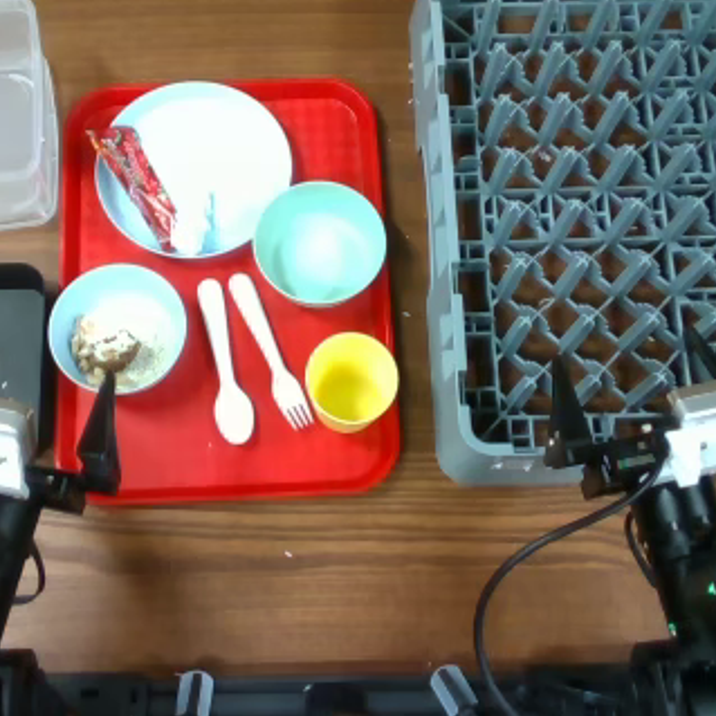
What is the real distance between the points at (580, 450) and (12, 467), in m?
0.386
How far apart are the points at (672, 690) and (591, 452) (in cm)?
15.6
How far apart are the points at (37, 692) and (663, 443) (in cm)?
45.6
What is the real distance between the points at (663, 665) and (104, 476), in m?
0.387
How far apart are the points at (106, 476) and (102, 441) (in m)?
0.027
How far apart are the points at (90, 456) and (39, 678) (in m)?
0.165
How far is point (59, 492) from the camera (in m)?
0.677
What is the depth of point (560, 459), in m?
0.697
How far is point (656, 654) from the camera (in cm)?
70.4
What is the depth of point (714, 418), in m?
0.726
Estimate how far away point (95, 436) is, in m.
0.696
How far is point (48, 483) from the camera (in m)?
0.685
